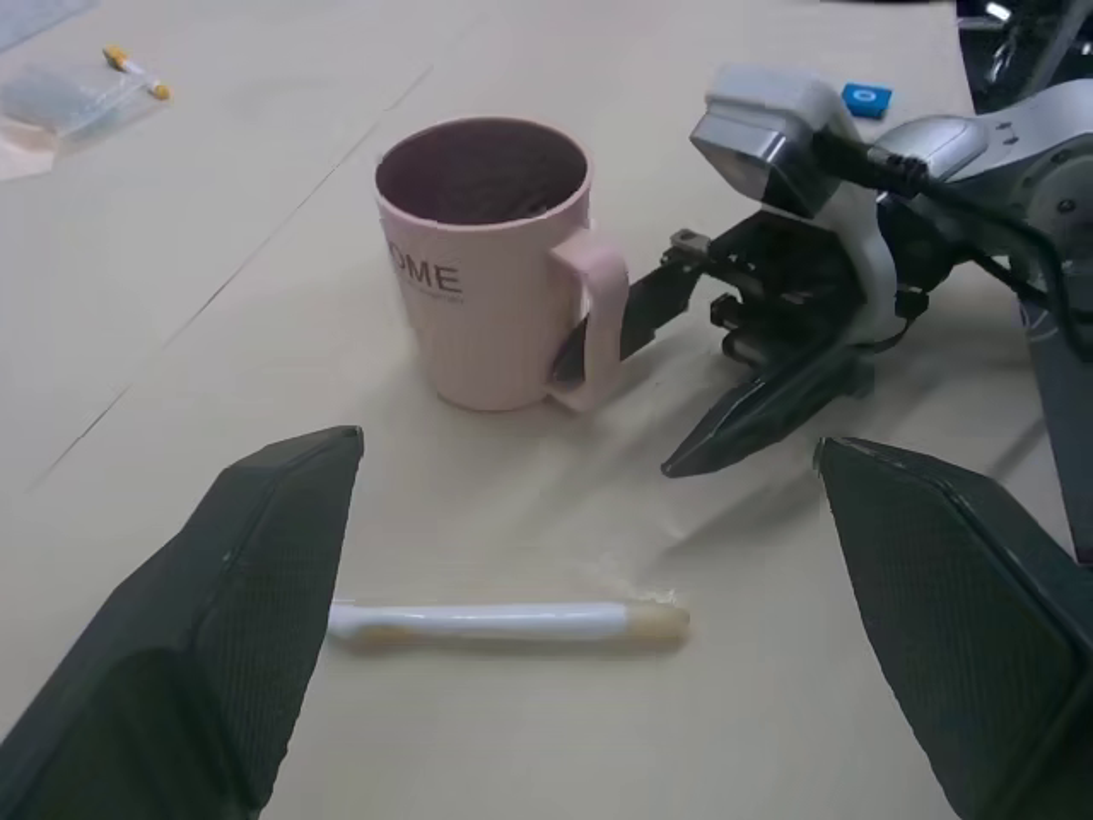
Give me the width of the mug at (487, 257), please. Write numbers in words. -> Eight centimetres.
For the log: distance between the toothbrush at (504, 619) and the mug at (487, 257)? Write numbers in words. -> Twelve centimetres.
